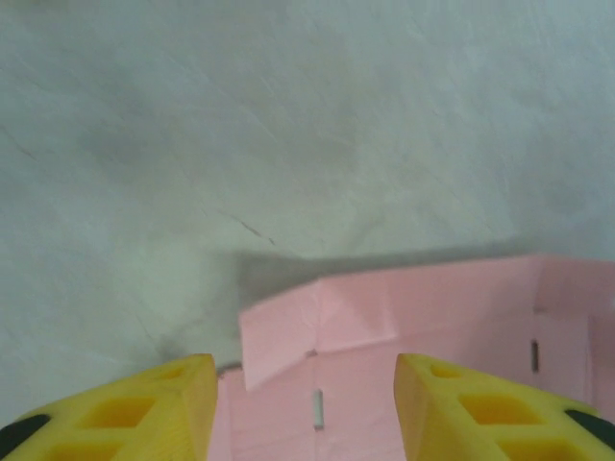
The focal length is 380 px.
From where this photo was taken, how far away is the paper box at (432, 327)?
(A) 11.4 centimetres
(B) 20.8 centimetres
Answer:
B
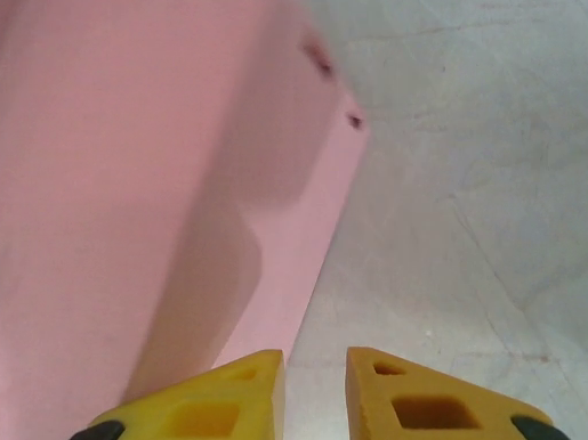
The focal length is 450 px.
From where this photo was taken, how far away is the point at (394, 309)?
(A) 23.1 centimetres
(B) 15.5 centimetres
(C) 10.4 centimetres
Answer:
B
